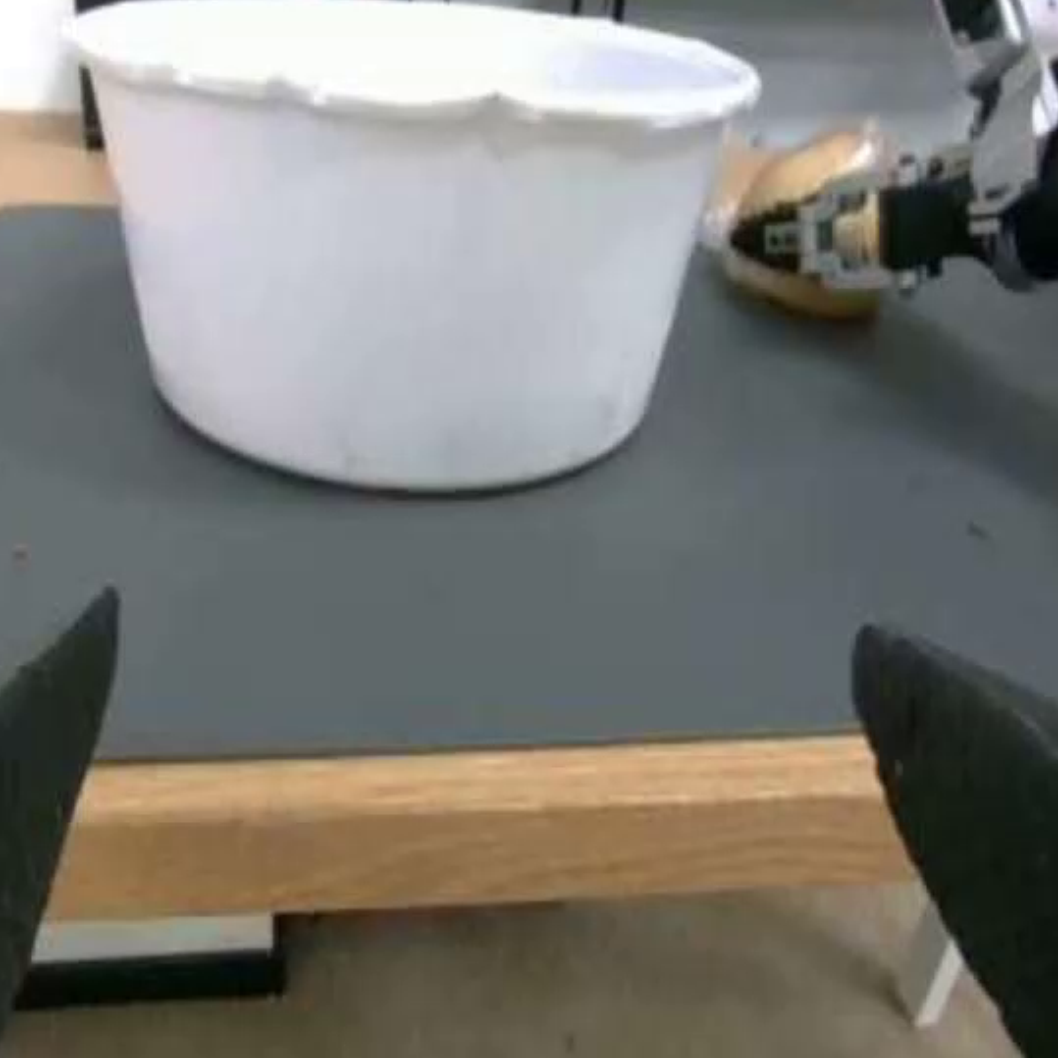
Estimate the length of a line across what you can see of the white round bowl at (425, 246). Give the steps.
Actual size ≈ 18.6 cm
Opposite edges: (124, 224), (686, 266)
Apparent size = √((686 − 124)² + (266 − 224)²) = 564 px
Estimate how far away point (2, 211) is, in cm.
54.2
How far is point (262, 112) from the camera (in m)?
0.260
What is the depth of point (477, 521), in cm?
31.1
